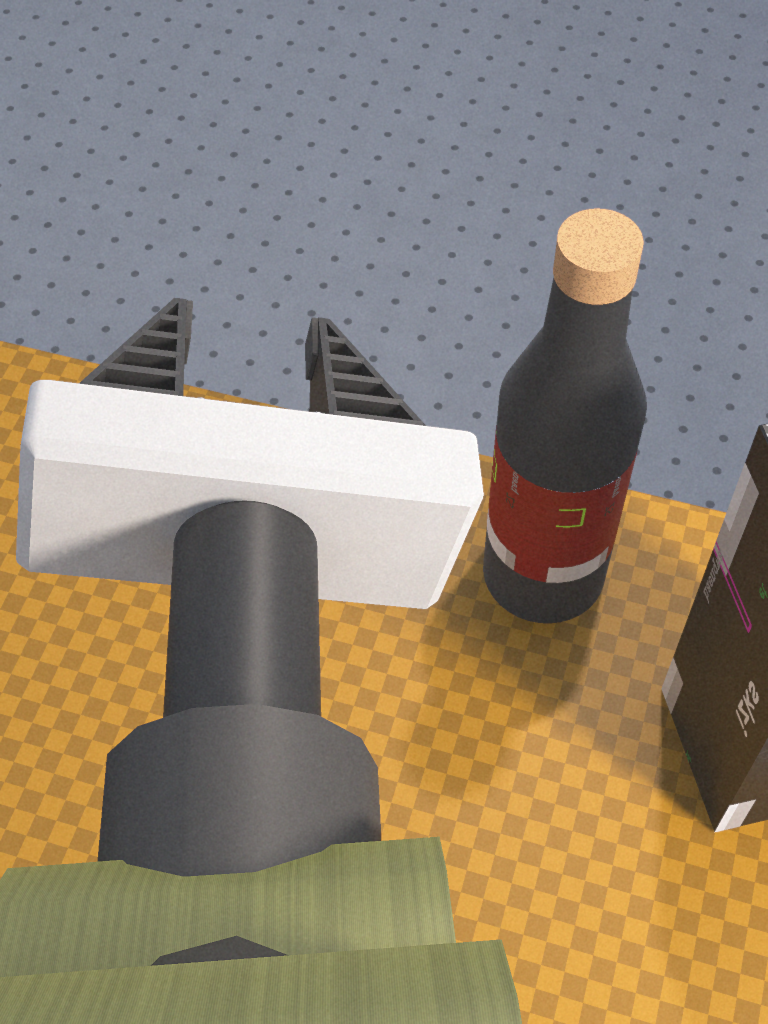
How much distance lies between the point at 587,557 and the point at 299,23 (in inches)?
74.55

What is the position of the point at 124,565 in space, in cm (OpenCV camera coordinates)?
(-7.6, 1.6, 40.2)

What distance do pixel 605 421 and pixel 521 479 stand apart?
50 mm

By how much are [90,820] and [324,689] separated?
0.120m

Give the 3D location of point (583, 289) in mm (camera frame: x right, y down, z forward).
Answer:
(70, -78, 482)

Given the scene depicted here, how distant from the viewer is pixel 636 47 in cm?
225.2

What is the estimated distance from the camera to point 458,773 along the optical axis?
0.620 meters

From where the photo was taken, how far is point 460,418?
1855 mm

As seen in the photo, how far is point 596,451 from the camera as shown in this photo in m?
0.542

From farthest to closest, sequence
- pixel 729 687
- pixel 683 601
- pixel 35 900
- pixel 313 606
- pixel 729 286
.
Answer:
pixel 729 286
pixel 683 601
pixel 729 687
pixel 313 606
pixel 35 900

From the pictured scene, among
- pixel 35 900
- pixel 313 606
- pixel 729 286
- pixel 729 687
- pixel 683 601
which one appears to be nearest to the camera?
pixel 35 900

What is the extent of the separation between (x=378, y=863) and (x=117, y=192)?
1.924 m

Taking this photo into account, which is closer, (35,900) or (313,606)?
(35,900)

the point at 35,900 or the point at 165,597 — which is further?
the point at 165,597

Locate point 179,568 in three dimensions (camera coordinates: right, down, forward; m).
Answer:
(-0.056, 0.015, 0.374)

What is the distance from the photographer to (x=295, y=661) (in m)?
0.352

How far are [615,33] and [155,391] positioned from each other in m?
2.069

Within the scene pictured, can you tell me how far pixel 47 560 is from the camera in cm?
39.8

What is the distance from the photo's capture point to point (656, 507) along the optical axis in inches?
27.35

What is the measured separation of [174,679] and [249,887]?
7.7 cm

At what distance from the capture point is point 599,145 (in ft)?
6.992

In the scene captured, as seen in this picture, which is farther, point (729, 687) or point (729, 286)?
point (729, 286)

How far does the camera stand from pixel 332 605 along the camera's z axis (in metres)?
0.667
